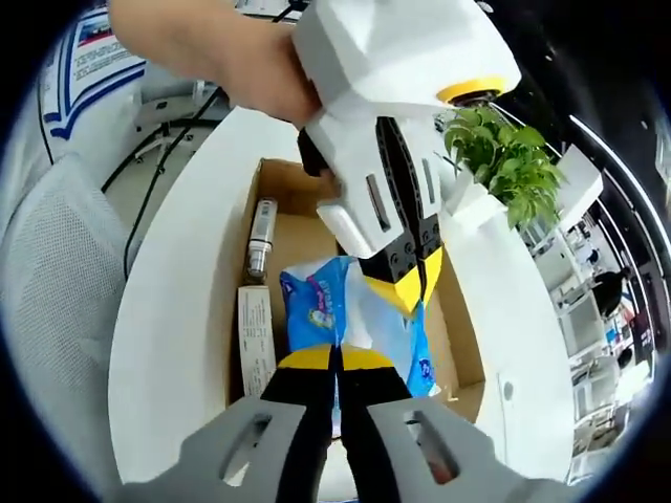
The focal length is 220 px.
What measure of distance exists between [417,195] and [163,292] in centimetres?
27.0

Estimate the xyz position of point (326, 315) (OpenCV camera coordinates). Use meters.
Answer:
(-0.006, 0.041, 0.130)

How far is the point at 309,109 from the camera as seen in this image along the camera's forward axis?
0.244ft

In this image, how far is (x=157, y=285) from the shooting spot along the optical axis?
7.63 inches

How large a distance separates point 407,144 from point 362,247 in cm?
6.1

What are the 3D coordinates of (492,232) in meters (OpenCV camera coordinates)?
(0.519, -0.055, 0.606)

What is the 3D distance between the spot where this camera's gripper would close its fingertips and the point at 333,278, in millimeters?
41

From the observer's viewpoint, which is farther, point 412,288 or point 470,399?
point 470,399

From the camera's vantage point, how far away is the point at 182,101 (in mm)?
1123

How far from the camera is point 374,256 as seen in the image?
0.11 metres

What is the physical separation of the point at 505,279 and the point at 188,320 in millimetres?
677

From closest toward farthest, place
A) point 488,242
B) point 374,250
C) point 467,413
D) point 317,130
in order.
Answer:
point 317,130, point 374,250, point 467,413, point 488,242

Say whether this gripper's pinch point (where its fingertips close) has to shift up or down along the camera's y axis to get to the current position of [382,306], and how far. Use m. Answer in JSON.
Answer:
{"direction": "up", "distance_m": 0.019}

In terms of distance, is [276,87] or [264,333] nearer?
[276,87]

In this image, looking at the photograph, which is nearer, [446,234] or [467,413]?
[467,413]

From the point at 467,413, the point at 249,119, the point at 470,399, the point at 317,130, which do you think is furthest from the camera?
the point at 249,119

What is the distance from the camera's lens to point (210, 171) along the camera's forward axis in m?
0.33

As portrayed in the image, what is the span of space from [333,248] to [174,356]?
25.2 cm

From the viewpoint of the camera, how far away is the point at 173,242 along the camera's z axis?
9.15 inches

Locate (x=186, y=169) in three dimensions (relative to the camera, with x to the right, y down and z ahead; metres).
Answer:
(-0.274, -0.144, 0.313)

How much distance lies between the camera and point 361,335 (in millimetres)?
123

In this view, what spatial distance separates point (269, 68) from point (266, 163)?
0.20 meters

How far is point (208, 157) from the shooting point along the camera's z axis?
35.1 centimetres

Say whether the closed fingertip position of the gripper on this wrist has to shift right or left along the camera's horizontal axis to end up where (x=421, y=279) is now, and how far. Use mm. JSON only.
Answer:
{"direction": "right", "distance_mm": 40}

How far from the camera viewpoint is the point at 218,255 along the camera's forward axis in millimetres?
250

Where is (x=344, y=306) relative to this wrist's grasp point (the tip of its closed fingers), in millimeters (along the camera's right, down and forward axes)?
(-7, -21, 1)

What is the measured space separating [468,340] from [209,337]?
1.087 ft
